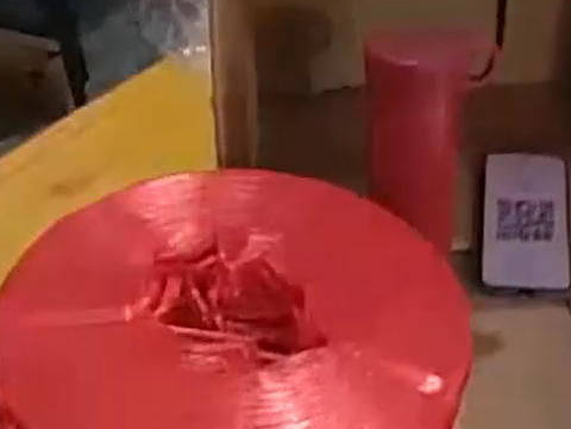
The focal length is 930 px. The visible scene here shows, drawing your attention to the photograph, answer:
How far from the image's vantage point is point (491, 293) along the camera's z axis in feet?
2.404

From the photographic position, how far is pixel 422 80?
2.105ft

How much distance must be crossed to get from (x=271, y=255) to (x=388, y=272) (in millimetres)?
75

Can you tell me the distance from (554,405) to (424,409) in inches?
7.62

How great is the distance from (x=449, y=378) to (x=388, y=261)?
0.105 meters

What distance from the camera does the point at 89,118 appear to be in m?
1.073

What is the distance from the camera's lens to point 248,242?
60.6 cm

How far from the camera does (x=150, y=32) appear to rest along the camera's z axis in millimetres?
1188

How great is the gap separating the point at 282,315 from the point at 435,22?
0.540m

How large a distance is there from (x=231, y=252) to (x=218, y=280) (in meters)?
0.021

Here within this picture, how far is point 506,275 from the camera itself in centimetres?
76.1

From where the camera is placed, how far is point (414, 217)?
0.653m

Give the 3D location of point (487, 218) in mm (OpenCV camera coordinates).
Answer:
(179, 4, 801)

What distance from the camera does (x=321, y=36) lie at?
101.5cm

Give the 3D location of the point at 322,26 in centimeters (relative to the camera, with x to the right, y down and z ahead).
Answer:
(4.4, -20.1, 101.0)

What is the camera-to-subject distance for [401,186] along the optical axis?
65.6 cm

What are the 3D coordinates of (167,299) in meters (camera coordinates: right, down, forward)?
(-0.071, 0.053, 0.585)

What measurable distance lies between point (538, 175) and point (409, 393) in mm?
387
